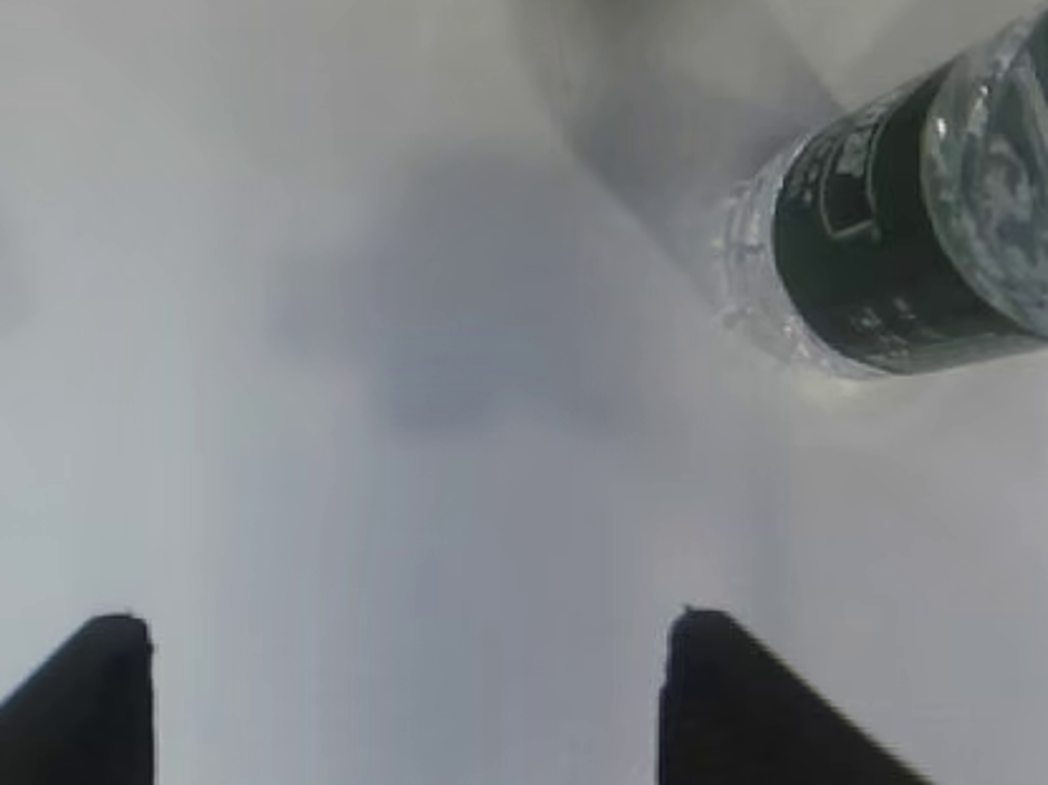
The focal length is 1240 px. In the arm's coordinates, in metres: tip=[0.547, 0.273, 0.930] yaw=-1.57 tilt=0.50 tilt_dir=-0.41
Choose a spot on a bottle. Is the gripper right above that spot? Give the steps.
Bottle: pixel (993, 213)
Going straight down, the gripper lands at: (257, 584)
Gap right in the picture ≈ 0.105 m
Gap up in the picture ≈ 0.065 m
Picture right, in the arm's axes = (cos(yaw), sin(yaw)) = (cos(-1.57), sin(-1.57)) = (0.001, -1.000)
Picture up, in the arm's axes = (-sin(yaw), cos(yaw)) = (1.000, 0.001)
Move = gap right × picture right + gap up × picture up = 0.105 × (0.001, -1.000) + 0.065 × (1.000, 0.001) = (0.065, -0.105) m
Target = tip + move = (0.547, 0.273) + (0.065, -0.105) = (0.612, 0.168) m
Length of the move = √(0.065² + (-0.105)²) = 0.123 m
Lined up (within 0.02 m)? 0.123 ≥ 0.02, so no
